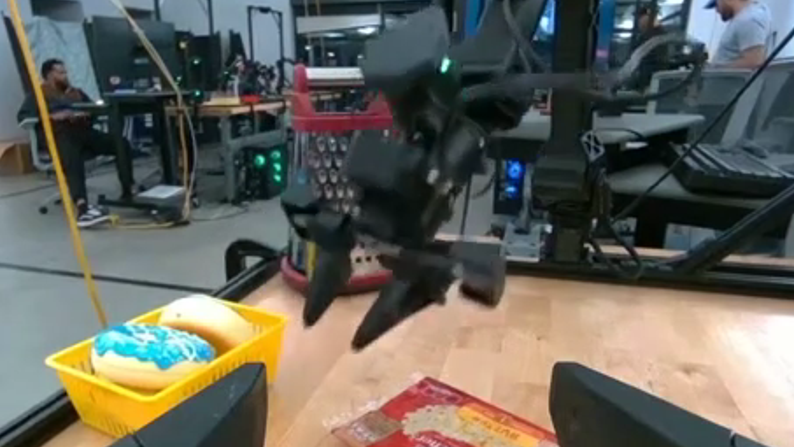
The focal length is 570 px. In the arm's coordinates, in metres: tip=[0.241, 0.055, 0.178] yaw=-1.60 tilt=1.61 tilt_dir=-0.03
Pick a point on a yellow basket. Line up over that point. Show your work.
Yellow basket: at (114, 407)
Spot straight below the gripper: below the image
Offset right in the image: about -0.176 m
Offset up in the image: about 0.241 m
Image right, in the arm's axes = (cos(yaw), sin(yaw)) = (cos(-1.60), sin(-1.60)) = (-0.029, -1.000)
Image up, in the arm's axes = (-sin(yaw), cos(yaw)) = (1.000, -0.029)
Move = offset right * image right + offset up * image up = -0.176 * (-0.029, -1.000) + 0.241 * (1.000, -0.029) = (0.246, 0.169) m
Target = tip + move = (0.241, 0.055) + (0.246, 0.169) = (0.487, 0.224) m
Length of the move = sqrt(0.246^2 + 0.169^2) = 0.298 m
Lined up to begin with (within 0.02 m)? 0.298 >= 0.02, so no
